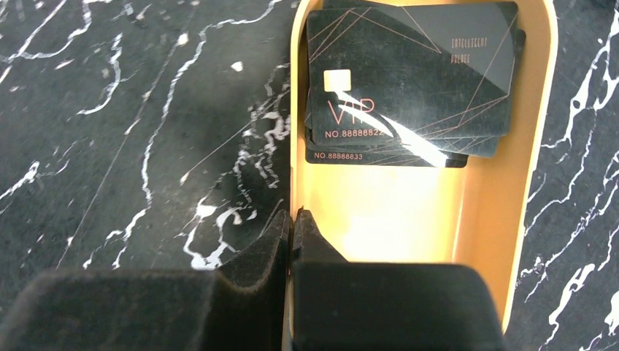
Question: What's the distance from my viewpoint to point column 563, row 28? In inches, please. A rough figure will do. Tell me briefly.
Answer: About 7 inches from the camera.

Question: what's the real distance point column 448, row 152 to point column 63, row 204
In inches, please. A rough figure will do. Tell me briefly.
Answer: 7 inches

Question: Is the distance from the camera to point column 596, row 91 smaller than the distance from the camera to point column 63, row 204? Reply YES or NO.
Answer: NO

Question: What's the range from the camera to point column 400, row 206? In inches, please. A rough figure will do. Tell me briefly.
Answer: About 7 inches.

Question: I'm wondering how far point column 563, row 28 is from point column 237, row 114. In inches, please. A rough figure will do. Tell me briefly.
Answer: Around 8 inches, point to point.

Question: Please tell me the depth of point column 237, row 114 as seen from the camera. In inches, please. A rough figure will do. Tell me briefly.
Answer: 6 inches.

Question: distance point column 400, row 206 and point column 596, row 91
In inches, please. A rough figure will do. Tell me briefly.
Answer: About 6 inches, straight-line.

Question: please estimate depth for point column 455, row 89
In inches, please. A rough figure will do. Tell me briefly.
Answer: Somewhere near 5 inches.

